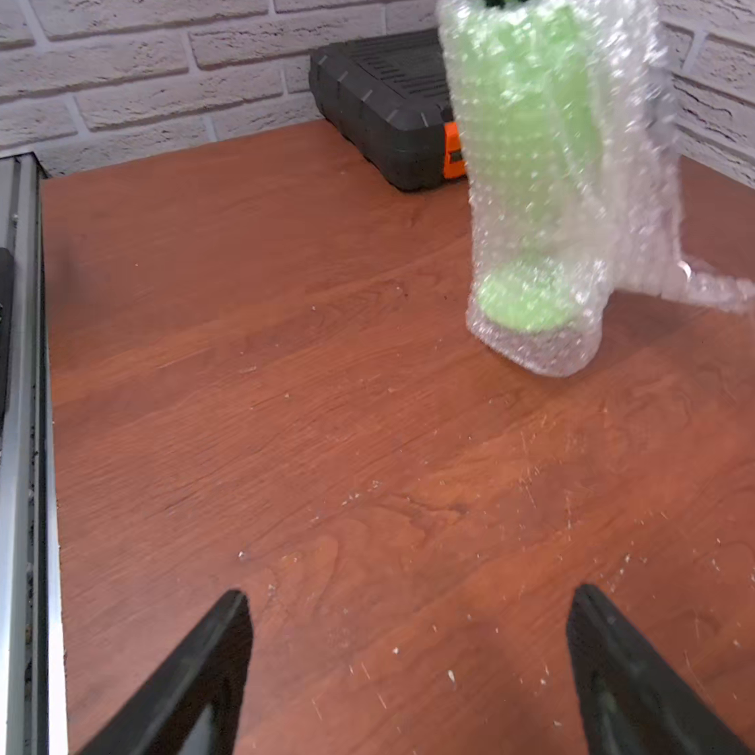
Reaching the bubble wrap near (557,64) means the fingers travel 5.8 cm to the right, 10.5 cm up and 15.6 cm forward.
